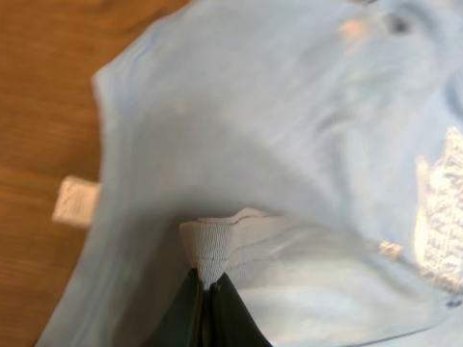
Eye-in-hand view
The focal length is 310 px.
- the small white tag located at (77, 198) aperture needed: 0.023 metres
